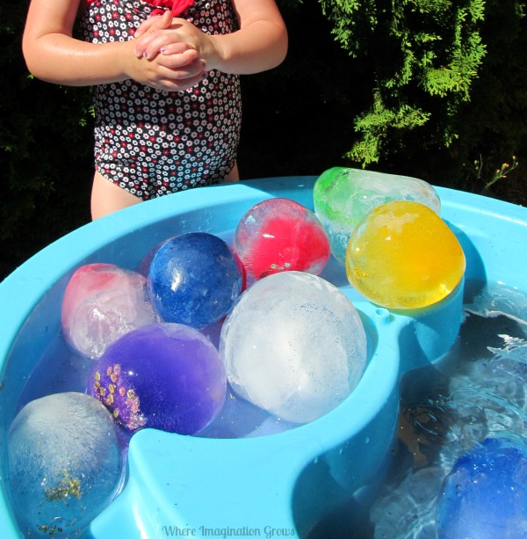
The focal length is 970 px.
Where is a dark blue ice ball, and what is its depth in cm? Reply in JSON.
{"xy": [194, 280], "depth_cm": 88.6}
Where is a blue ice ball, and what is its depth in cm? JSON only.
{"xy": [61, 464], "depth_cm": 75.9}
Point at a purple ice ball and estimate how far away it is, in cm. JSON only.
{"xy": [161, 379], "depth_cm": 80.7}
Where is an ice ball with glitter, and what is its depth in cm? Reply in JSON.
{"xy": [293, 346], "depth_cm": 82.4}
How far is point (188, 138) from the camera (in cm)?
102.8
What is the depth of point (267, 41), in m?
0.992
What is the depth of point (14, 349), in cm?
86.4
